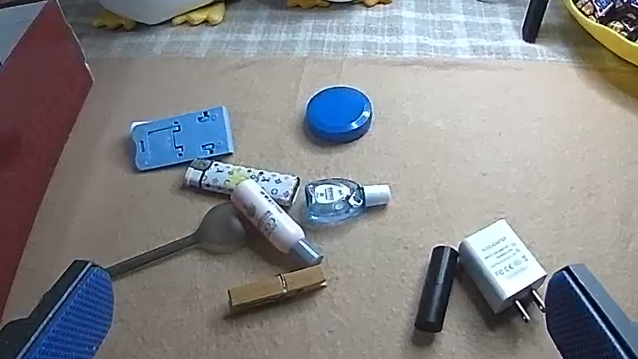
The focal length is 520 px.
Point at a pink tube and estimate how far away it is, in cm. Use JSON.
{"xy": [273, 224], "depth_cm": 31.5}
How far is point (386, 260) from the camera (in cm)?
31.4
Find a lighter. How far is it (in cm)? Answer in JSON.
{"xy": [242, 178], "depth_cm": 35.4}
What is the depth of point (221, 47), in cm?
47.6
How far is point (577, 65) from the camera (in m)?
0.424
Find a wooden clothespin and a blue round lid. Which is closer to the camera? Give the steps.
Wooden clothespin: pixel (277, 289), depth ≈ 29.3 cm
Blue round lid: pixel (340, 114), depth ≈ 38.5 cm
Comparison: 29.3 < 38.5
Closer to the camera: wooden clothespin
